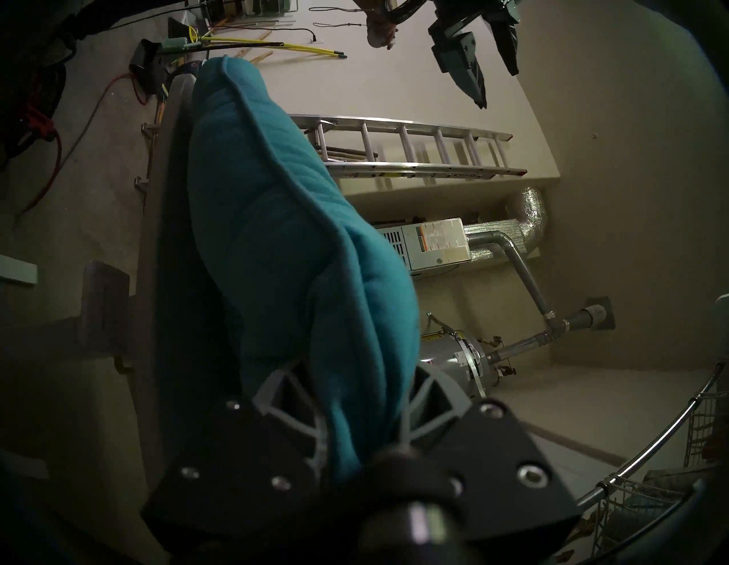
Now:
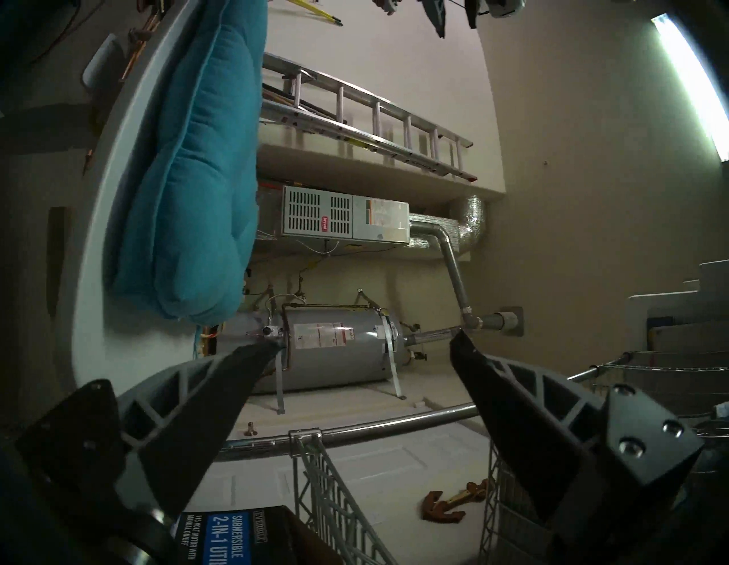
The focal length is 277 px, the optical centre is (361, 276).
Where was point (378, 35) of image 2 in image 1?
[384, 55]
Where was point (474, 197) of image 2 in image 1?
[528, 190]
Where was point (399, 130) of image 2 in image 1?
[432, 145]
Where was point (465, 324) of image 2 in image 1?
[551, 329]
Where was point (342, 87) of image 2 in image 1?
[364, 123]
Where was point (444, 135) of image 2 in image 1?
[480, 136]
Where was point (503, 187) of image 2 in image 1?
[556, 170]
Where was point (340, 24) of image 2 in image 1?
[344, 57]
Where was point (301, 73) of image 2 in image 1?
[321, 124]
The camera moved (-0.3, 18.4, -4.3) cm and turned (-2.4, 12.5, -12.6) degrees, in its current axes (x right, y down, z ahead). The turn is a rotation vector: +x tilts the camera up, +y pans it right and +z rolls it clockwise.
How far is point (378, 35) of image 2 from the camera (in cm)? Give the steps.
Match in image 1: (384, 55)
Lens distortion: too large to triangulate
Estimated depth ≈ 223.8 cm
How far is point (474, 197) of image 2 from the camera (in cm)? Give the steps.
Match in image 1: (528, 190)
Lens distortion: too large to triangulate
Estimated depth ≈ 270.1 cm
